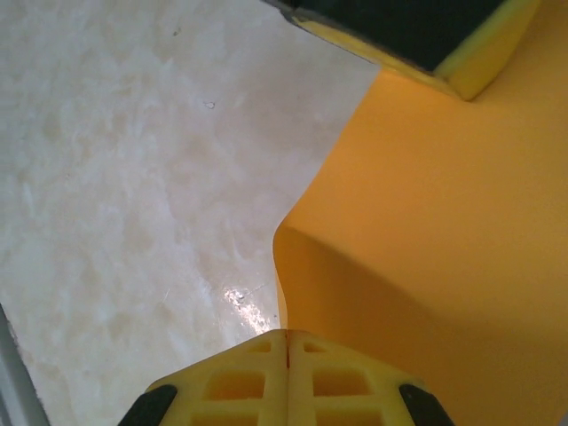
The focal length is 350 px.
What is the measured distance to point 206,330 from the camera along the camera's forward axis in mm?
145

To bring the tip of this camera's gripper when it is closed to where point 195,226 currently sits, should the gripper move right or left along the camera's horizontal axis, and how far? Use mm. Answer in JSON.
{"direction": "left", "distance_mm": 41}

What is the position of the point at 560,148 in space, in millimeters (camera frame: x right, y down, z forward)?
(81, -20, 101)

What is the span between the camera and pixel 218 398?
0.07 m

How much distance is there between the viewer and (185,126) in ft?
0.57

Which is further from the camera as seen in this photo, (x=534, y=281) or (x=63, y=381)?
(x=63, y=381)

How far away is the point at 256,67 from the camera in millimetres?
162

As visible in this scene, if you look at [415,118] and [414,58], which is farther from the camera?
[415,118]

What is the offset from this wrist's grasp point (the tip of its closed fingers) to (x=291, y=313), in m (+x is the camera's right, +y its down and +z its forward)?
(0.002, -0.001, 0.032)

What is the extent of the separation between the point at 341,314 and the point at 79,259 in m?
0.15

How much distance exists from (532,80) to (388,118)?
0.04 metres

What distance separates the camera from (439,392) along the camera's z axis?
0.10m

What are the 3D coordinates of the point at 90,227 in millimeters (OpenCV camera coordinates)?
(-107, 6, 191)

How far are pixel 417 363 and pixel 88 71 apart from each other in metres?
0.25

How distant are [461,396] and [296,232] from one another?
0.07m

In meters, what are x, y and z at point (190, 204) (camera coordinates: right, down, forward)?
(-0.044, -0.006, 0.163)

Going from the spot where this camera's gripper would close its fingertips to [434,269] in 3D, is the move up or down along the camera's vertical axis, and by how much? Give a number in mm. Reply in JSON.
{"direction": "up", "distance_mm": 19}

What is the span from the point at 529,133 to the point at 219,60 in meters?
0.14

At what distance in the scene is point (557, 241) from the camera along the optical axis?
0.318 ft

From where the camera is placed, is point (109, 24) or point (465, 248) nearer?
point (465, 248)

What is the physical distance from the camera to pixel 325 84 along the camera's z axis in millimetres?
144

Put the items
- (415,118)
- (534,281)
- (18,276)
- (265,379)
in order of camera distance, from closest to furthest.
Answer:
(265,379), (534,281), (415,118), (18,276)

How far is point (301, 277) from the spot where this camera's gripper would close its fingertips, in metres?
0.04

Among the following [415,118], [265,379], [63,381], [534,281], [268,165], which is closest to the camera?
[265,379]

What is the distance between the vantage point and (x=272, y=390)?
0.06 metres

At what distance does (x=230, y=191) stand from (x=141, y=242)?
55 mm

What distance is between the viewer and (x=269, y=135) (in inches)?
5.96
